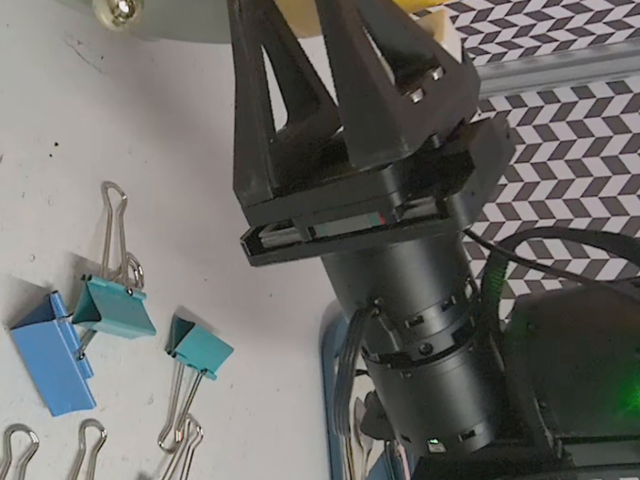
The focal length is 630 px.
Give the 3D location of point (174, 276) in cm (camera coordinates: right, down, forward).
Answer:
(-9.7, 2.5, 41.4)

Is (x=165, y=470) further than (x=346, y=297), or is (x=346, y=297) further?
(x=165, y=470)

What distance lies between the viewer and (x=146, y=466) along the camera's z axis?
381 mm

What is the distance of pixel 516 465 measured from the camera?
0.954 ft

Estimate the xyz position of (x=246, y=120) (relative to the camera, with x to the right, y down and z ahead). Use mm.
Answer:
(-30, -44, 259)

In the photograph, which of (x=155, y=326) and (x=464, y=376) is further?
(x=155, y=326)

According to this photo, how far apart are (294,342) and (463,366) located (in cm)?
31.6

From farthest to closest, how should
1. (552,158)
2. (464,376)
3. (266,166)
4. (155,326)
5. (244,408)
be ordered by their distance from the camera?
(552,158) → (244,408) → (155,326) → (464,376) → (266,166)

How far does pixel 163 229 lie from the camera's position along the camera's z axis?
0.402m

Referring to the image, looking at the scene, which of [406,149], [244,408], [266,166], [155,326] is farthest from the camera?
[244,408]

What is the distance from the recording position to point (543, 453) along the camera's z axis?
286 mm

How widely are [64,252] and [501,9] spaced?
0.675m

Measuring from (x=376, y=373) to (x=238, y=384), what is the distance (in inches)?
8.59

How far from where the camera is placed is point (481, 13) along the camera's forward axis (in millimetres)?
849

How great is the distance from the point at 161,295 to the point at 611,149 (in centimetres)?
69.5

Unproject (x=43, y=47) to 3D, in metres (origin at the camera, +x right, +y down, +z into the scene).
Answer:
(-0.142, -0.093, 0.311)

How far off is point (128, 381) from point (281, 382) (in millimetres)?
209

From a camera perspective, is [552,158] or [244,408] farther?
[552,158]

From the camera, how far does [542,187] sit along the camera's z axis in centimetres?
92.3

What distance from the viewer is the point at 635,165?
89.2 cm

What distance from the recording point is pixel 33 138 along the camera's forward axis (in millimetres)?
303

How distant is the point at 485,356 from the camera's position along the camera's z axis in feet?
0.933

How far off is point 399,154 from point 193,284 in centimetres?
23.9
